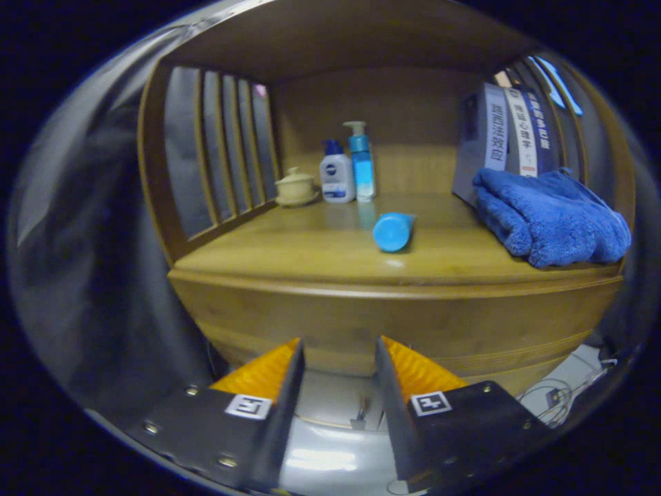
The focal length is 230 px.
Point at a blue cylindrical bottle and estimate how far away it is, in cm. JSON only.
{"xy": [392, 232], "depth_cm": 18.5}
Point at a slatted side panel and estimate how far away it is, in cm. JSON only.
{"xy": [219, 147], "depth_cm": 28.7}
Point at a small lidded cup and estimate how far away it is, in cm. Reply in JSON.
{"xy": [297, 187], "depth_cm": 39.6}
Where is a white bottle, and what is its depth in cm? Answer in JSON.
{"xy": [337, 177], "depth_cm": 38.2}
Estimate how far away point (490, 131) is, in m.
0.220
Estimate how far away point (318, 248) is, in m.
0.221
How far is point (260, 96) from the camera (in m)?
0.358
